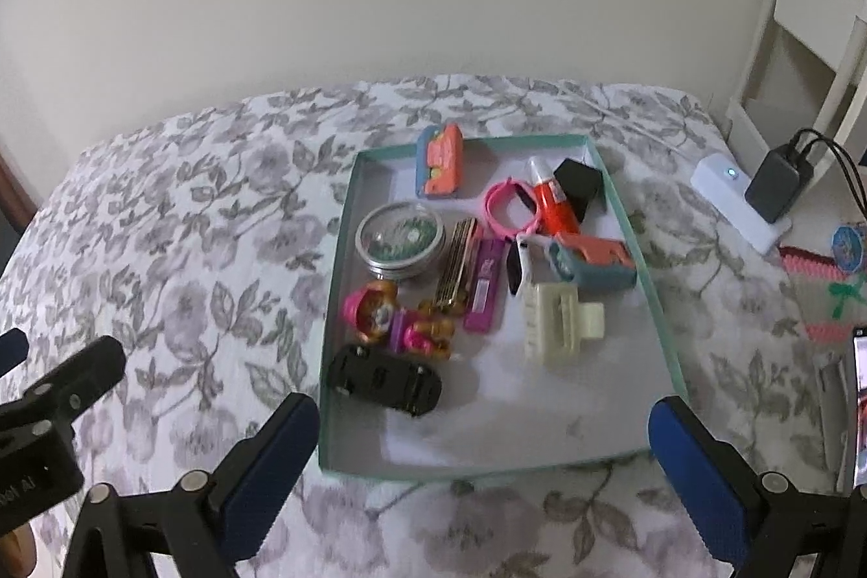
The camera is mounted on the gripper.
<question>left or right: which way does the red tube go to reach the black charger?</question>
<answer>Right</answer>
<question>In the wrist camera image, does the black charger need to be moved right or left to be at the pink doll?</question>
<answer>Left</answer>
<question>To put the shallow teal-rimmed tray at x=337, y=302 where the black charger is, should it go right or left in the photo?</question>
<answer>Right</answer>
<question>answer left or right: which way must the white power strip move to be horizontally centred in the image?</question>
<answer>Left</answer>
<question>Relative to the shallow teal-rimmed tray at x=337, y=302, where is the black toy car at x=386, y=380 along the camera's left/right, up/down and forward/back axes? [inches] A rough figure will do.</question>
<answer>2 inches right / 2 inches down / 2 inches back</answer>
